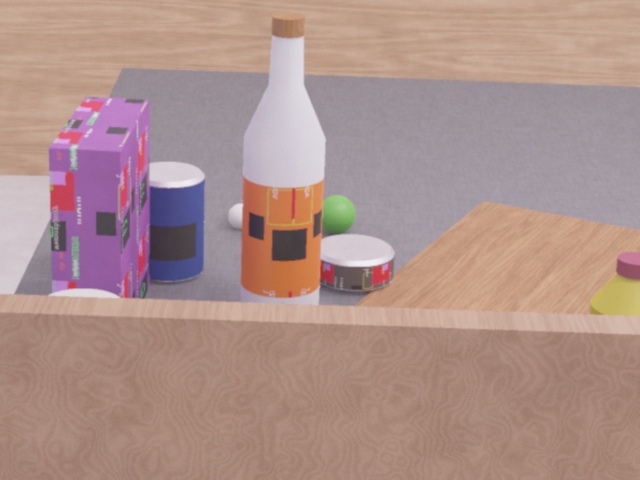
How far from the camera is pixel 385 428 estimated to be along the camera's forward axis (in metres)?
0.68

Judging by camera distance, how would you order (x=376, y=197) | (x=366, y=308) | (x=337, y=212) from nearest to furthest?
(x=366, y=308), (x=337, y=212), (x=376, y=197)

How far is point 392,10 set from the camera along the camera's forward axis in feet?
14.32

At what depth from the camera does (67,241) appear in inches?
54.03

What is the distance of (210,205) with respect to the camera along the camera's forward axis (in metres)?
1.80

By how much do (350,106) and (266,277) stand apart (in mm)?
823

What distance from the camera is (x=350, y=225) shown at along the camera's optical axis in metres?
1.72

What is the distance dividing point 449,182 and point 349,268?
402mm

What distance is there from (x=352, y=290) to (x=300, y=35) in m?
0.30

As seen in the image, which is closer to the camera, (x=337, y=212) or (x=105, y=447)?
(x=105, y=447)

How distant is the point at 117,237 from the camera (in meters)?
1.37

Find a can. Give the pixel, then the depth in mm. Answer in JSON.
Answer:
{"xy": [176, 222], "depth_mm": 1547}

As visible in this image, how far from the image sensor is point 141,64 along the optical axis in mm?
4371

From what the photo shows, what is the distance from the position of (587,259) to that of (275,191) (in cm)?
43.3

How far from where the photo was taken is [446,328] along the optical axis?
0.66m

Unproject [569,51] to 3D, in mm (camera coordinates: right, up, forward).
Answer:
(722, 546, 4446)

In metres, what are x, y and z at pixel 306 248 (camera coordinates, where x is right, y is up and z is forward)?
(-0.013, -0.008, 1.438)

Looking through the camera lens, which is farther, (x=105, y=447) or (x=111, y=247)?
(x=111, y=247)
